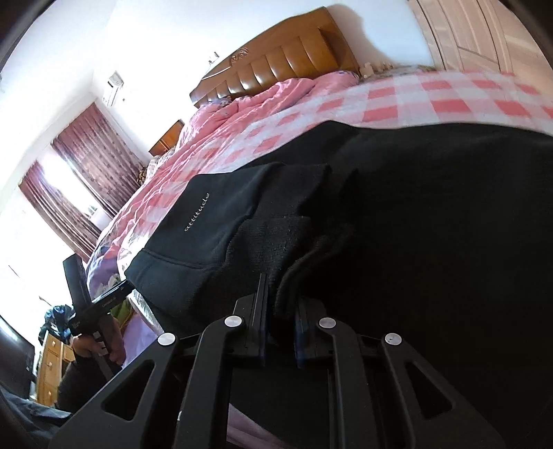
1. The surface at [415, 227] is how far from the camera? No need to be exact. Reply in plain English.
It's 12 centimetres away.
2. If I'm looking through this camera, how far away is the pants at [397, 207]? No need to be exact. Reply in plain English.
Depth: 13 centimetres.
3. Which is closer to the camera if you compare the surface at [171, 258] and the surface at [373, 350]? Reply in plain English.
Should be the surface at [373, 350].
